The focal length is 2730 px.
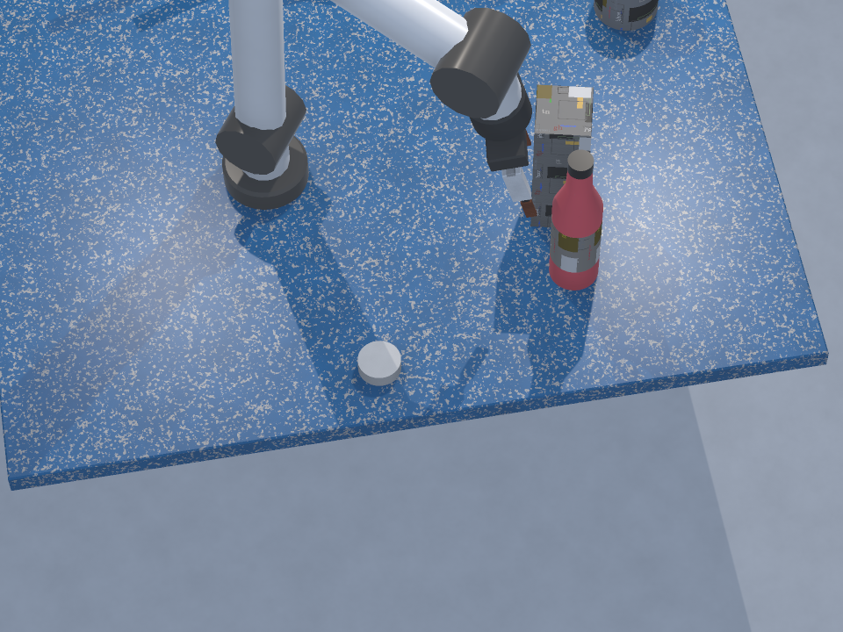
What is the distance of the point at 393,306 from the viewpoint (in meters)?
3.292

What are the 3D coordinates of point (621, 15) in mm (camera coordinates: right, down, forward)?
(254, -382, 3474)

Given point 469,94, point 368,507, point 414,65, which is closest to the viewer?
point 469,94

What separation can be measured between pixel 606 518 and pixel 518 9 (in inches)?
33.29

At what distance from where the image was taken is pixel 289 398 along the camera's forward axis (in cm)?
322.7

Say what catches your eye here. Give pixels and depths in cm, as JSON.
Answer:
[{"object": "bottle", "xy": [576, 226], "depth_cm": 318.3}, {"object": "cap", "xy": [379, 362], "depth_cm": 322.9}]

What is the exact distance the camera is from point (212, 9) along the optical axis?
3.533 m

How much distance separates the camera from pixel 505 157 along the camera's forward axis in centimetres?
299.6

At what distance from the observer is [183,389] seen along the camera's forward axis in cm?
323.5

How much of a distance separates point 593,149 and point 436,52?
1.805 ft

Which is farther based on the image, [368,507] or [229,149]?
[368,507]

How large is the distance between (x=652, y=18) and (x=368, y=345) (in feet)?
2.004

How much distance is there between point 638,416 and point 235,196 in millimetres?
954

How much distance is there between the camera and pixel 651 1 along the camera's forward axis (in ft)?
11.374

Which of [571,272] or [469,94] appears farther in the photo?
[571,272]

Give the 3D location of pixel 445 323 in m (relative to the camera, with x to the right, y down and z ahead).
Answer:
(0.029, 0.009, 3.278)

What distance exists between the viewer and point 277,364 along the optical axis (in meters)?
3.251

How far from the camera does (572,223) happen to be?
125.25 inches
